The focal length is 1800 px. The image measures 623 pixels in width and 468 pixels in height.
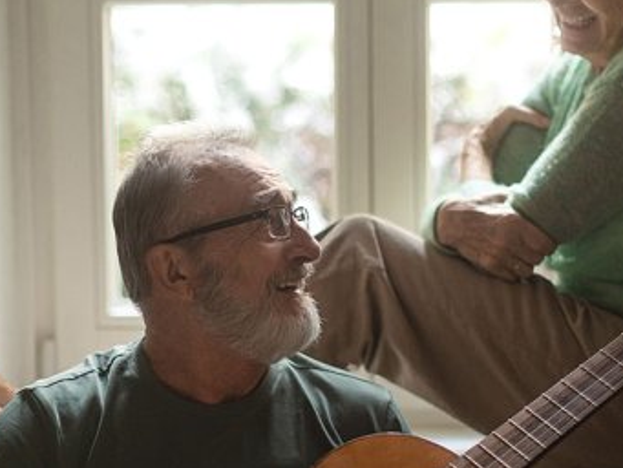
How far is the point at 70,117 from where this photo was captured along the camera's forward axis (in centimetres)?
296

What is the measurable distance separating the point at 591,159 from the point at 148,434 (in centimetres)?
79

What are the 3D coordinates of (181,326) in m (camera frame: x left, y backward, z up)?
(0.15, -2.07, -0.11)

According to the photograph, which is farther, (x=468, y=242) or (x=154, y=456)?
(x=468, y=242)

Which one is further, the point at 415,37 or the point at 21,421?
the point at 415,37

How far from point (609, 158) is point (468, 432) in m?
0.64

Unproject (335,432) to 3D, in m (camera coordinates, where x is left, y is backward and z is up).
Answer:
(-0.03, -2.10, -0.23)

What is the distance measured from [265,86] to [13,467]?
45.0 inches

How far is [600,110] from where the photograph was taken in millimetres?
2477

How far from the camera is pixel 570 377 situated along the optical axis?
2.05 m

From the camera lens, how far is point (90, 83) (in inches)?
116

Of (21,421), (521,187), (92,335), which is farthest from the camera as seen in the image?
(92,335)

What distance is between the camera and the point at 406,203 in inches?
117

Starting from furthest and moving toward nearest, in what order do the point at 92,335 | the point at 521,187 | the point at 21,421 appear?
1. the point at 92,335
2. the point at 521,187
3. the point at 21,421

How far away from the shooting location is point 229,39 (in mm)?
2968

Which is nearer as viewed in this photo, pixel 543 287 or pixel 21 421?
pixel 21 421

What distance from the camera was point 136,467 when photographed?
2.01m

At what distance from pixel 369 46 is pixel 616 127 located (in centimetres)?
58

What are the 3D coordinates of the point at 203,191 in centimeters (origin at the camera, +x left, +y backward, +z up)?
(12, -206, 5)

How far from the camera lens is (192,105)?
9.81 feet

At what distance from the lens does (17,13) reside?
115 inches

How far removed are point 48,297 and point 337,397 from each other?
100 centimetres

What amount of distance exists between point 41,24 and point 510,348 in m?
0.96
